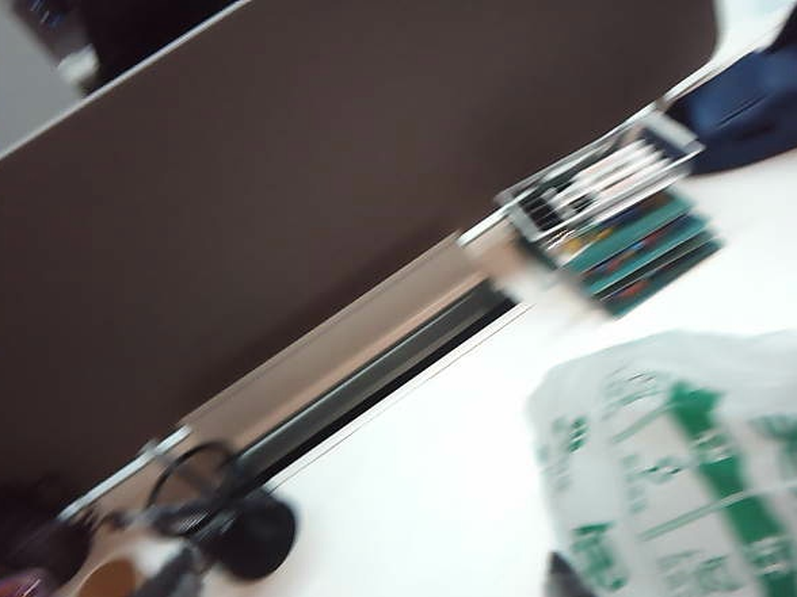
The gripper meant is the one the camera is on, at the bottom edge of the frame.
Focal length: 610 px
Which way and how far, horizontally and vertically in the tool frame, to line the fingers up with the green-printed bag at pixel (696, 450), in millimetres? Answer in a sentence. The sideways and vertical offset from the gripper's axis to the green-printed bag at pixel (696, 450) is 126 millimetres to the right and 102 millimetres down.
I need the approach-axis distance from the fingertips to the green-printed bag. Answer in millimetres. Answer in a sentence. The along-axis distance from the fingertips to the green-printed bag works out to 150 millimetres.
